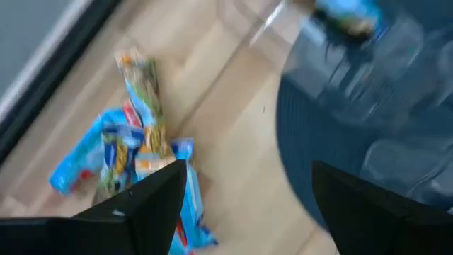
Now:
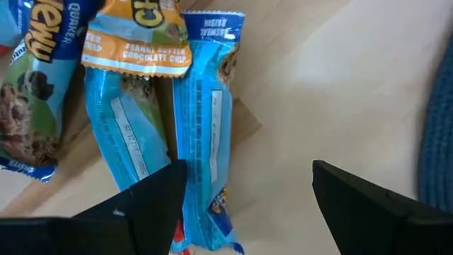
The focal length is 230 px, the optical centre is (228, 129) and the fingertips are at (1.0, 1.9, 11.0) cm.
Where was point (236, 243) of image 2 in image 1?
[214, 240]
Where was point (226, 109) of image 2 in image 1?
[194, 177]
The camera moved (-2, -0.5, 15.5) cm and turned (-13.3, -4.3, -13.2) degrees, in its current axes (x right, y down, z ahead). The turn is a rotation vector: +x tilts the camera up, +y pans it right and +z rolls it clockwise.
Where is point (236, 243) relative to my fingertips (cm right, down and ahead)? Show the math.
Same point in image 1: (214, 240)
Lens distortion: small
With the camera's turn undone = (214, 240) rotated by (13.3, 4.3, 13.2) degrees = (214, 176)
Parallax in y = 176 - 243 = -67 px
Pixels from centre = 176 - 129 = 47 px
Depth = (focal length × move down - pixels from centre × move ahead) / parallax = (230 × (-0.5) - 47 × 15.5) / (-67) = (-115 - 728.5) / (-67) = -843.5 / (-67) = 12.6 cm
Right of the camera = (x - centre x) × depth / focal length = (236 - 228) × 12.6 / 230 = 0.4 cm
Down from the camera = (y - centre y) × depth / focal length = (243 - 129) × 12.6 / 230 = 6.2 cm
Offset = (right, down, depth) - fingertips = (0.4, 6.2, 12.6) - (1.0, 1.9, 11.0) = (-0.6, 4.3, 1.6) cm
Would closing now pinch that exact spot? no
